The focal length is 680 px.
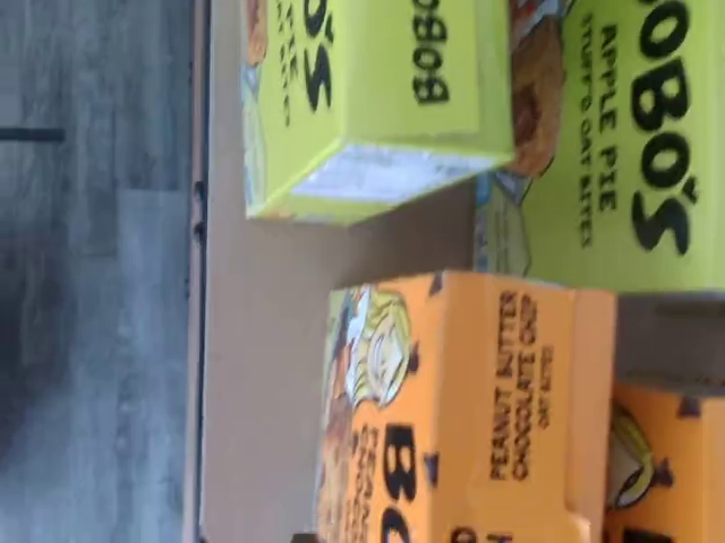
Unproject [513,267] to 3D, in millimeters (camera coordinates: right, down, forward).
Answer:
(60, -7, 290)

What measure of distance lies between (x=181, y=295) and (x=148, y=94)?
29.5 cm

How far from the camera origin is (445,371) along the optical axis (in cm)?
16.6

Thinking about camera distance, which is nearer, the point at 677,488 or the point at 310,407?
the point at 677,488

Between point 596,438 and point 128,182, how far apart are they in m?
0.922

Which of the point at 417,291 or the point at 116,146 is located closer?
the point at 417,291

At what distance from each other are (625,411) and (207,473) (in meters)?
0.173

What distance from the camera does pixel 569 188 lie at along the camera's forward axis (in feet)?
0.826

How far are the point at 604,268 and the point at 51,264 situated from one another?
88.5 centimetres

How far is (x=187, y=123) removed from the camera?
39.65 inches

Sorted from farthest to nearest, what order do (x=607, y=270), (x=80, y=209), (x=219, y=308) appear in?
(x=80, y=209) > (x=219, y=308) > (x=607, y=270)

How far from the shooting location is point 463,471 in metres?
0.165

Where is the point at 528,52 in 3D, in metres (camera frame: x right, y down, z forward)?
(0.065, -0.097, 0.287)

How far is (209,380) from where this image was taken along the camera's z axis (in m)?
0.295

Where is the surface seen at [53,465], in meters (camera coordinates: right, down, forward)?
(-0.432, 0.247, 0.934)

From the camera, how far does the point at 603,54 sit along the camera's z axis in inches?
9.31

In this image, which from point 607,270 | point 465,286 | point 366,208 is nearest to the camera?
point 465,286

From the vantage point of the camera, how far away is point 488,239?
313mm

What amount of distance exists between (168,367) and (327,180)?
2.728 ft

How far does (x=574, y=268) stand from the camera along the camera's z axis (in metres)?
0.247

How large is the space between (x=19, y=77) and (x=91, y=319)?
34.9 centimetres

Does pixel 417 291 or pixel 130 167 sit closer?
pixel 417 291

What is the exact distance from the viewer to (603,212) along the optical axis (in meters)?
0.233
